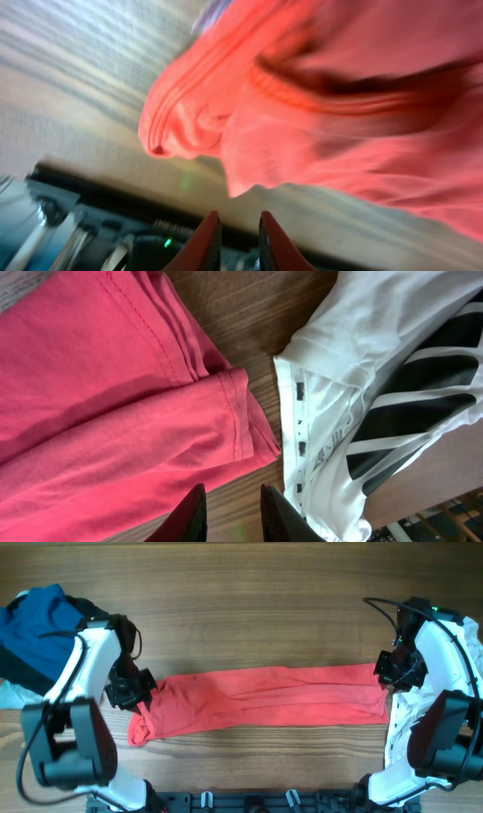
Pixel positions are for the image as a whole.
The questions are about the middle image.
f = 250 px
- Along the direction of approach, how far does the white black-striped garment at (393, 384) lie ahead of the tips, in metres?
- Looks like 0.092 metres.
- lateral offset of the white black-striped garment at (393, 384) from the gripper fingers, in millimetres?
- 108 millimetres to the right, roughly.
